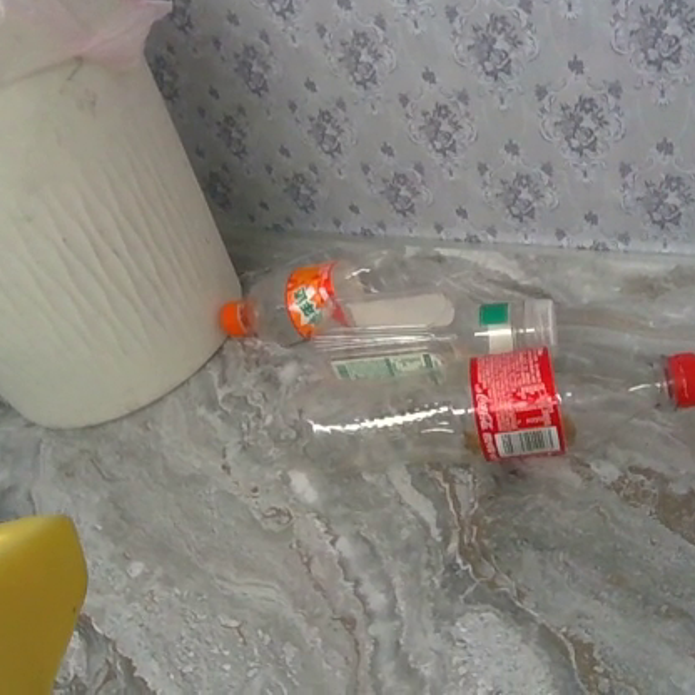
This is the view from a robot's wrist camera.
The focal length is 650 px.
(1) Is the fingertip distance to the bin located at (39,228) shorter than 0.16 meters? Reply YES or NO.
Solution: NO
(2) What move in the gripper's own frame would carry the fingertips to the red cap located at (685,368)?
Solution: 0.158 meters right, 0.116 meters down, 0.234 meters forward
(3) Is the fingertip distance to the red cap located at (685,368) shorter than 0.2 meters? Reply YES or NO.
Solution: NO
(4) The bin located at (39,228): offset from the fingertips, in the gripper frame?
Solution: 0.227 meters left, 0.065 meters down, 0.323 meters forward
